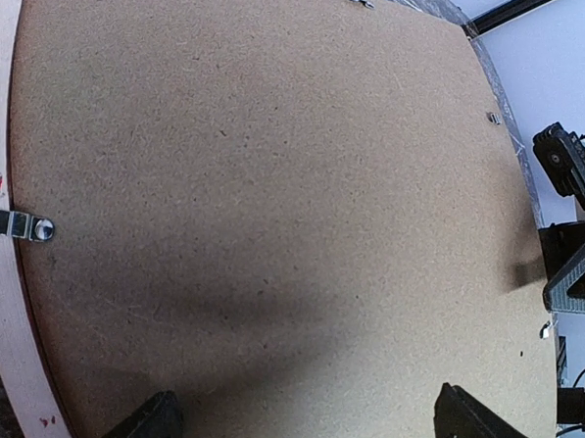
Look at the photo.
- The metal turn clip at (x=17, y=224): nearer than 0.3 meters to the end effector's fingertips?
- yes
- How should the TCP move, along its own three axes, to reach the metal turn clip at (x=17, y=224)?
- 0.093 meters to the left, then 0.057 meters up, then 0.012 meters forward
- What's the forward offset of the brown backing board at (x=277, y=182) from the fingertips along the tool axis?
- about 0.075 meters
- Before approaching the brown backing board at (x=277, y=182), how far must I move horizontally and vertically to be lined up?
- 0.013 meters to the left, then 0.049 meters up
